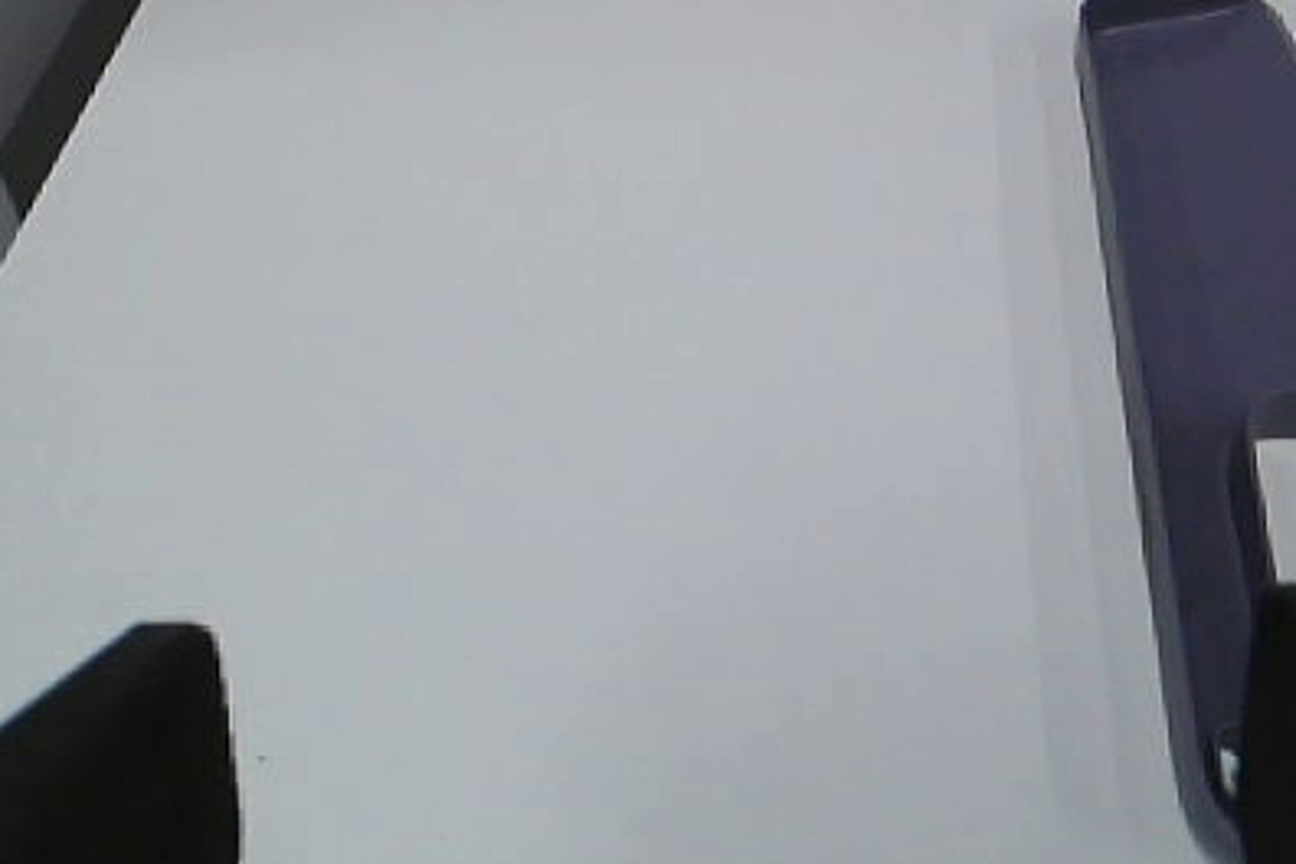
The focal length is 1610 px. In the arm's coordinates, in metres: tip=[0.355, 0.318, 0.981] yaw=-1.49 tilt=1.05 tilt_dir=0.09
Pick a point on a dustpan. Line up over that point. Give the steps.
Dustpan: at (1284, 266)
Where the gripper would land: below the image
Error right in the image ≈ 0.181 m
Error up in the image ≈ 0.272 m
Image right, in the arm's axes = (cos(yaw), sin(yaw)) = (cos(-1.49), sin(-1.49)) = (0.081, -0.997)
Image up, in the arm's axes = (-sin(yaw), cos(yaw)) = (0.997, 0.081)
Move = error right · image right + error up · image up = 0.181 · (0.081, -0.997) + 0.272 · (0.997, 0.081) = (0.286, -0.158) m
Target = tip + move = (0.355, 0.318) + (0.286, -0.158) = (0.641, 0.160) m
Distance to move = √(0.286² + (-0.158)²) = 0.327 m
Lined up before moving (within 0.02 m)? 0.327 ≥ 0.02, so no
